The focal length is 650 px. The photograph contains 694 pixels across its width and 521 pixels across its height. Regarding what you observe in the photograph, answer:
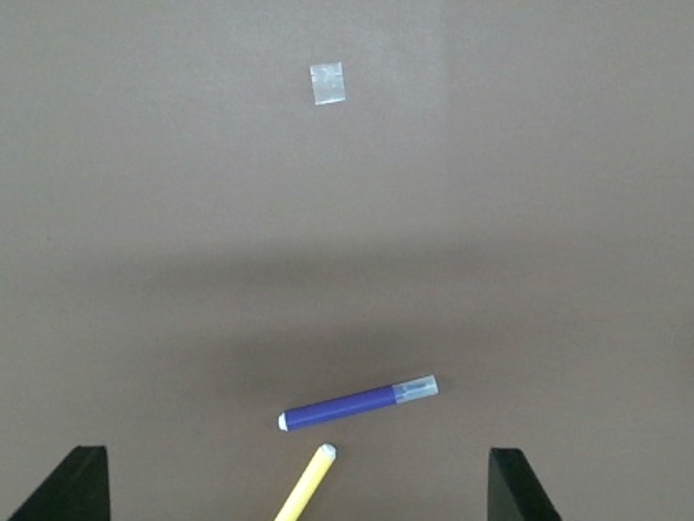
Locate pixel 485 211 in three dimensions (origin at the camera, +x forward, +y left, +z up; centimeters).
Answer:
(51.3, -11.0, 3.9)

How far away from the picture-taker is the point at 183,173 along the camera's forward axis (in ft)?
1.639

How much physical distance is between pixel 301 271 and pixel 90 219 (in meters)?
0.171

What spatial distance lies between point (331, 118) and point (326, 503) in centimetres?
32.0

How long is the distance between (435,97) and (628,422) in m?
0.316

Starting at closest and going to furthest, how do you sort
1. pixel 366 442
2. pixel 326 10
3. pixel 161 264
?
pixel 326 10, pixel 161 264, pixel 366 442

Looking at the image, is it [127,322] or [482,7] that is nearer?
[482,7]

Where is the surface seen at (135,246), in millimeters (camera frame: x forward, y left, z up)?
(509, 168, 12)

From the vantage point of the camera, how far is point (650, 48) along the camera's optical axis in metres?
0.494

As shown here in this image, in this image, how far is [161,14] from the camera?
1.565 ft

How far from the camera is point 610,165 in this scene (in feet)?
1.671

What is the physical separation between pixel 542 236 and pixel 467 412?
0.158 m

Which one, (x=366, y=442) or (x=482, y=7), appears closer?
(x=482, y=7)

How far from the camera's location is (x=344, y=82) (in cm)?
49.1

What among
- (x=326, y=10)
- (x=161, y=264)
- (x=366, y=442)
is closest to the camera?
(x=326, y=10)

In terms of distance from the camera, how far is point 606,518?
56.6 cm

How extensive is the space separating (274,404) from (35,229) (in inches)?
9.32

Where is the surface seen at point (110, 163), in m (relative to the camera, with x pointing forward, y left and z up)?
(0.496, 0.185, 0.076)

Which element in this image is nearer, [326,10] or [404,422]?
[326,10]

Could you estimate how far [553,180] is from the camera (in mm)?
510

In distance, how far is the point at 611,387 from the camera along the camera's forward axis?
544 mm

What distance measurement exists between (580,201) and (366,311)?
7.59 inches

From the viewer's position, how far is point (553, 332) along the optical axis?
1.749ft
